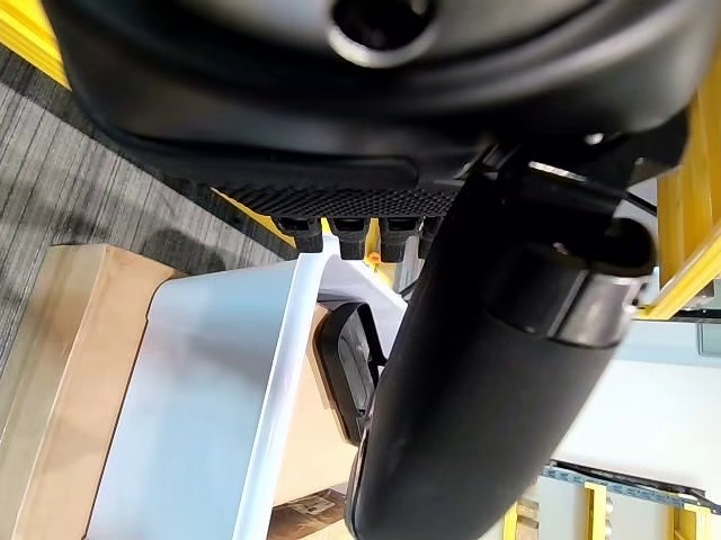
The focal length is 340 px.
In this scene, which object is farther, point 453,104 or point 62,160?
point 62,160

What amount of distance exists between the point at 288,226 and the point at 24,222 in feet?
2.180

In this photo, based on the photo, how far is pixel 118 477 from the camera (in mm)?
467

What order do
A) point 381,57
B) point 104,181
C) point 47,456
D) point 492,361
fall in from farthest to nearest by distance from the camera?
point 104,181 → point 47,456 → point 492,361 → point 381,57

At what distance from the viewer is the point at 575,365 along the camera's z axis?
0.063m

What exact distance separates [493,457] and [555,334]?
0.031 metres

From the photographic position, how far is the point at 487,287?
0.061 m

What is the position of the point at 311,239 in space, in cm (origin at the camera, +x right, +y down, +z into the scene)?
(-2.9, -2.0, 15.0)

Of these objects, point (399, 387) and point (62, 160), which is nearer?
point (399, 387)

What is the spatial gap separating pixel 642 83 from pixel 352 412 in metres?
0.618

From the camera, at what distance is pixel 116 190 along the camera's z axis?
64.4cm

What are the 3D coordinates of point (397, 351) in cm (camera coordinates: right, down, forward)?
(0.4, 1.6, 8.0)

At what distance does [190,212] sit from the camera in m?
0.775

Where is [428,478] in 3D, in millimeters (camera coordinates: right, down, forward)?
(12, 44, 79)

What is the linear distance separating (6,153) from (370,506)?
74.7cm

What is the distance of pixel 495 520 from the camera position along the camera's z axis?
0.083m

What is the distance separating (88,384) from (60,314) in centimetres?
11.1

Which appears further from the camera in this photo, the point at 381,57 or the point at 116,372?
the point at 116,372

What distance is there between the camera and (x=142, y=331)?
1.743 feet

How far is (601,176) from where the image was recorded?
0.056 meters

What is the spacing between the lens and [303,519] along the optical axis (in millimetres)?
489

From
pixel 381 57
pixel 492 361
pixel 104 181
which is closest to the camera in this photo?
pixel 381 57

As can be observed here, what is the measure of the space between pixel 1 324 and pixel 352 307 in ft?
1.750
